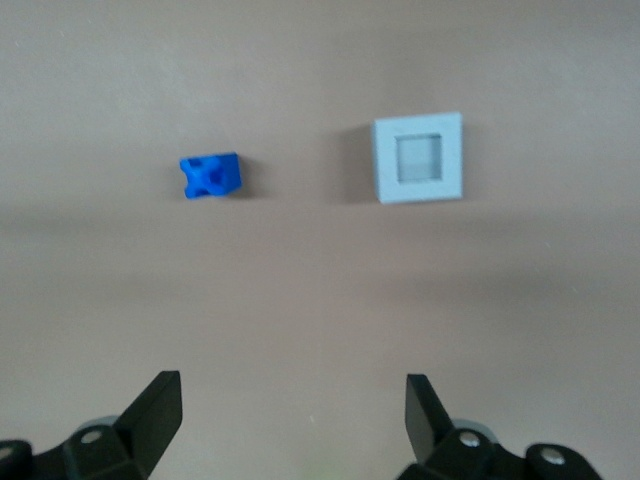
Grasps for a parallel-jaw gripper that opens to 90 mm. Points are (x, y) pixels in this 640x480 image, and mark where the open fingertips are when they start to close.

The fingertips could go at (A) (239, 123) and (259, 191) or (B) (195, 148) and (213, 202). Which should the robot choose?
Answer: B

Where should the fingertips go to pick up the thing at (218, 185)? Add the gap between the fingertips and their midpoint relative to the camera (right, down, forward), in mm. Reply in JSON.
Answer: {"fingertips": [[205, 142], [211, 207]], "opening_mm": 75, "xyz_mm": [-136, -75, 448]}

